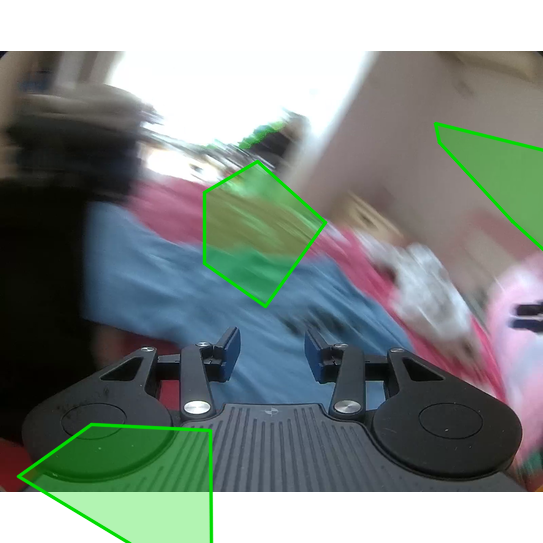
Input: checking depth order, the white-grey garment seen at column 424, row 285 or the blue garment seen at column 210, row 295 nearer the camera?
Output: The blue garment
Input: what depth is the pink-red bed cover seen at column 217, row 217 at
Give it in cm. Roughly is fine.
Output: 51 centimeters
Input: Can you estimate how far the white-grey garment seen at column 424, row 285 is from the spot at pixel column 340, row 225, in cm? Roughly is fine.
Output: 123 centimeters
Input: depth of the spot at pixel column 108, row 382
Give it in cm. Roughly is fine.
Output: 6 centimeters
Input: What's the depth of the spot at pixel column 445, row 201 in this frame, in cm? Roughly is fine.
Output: 144 centimeters
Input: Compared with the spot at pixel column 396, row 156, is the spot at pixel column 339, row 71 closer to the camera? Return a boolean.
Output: True
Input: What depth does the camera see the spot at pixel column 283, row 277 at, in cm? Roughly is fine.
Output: 42 centimeters
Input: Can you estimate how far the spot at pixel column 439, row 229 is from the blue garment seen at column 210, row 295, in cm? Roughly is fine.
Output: 174 centimeters
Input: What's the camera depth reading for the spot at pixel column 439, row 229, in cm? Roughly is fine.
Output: 149 centimeters
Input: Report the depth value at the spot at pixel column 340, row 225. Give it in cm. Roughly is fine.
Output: 178 centimeters
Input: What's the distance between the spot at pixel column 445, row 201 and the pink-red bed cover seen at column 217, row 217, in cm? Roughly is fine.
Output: 167 centimeters
